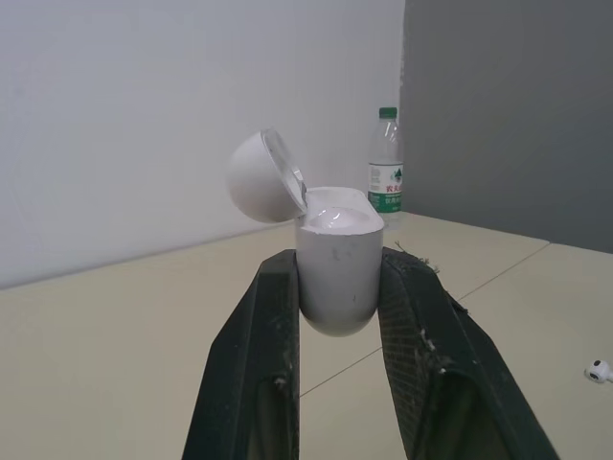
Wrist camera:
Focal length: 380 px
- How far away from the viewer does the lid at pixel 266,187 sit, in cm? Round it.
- That's 8 centimeters.
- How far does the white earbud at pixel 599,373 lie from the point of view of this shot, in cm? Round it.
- It's roughly 29 centimeters from the lens.
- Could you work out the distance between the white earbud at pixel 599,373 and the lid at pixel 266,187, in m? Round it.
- About 0.34 meters, straight-line.
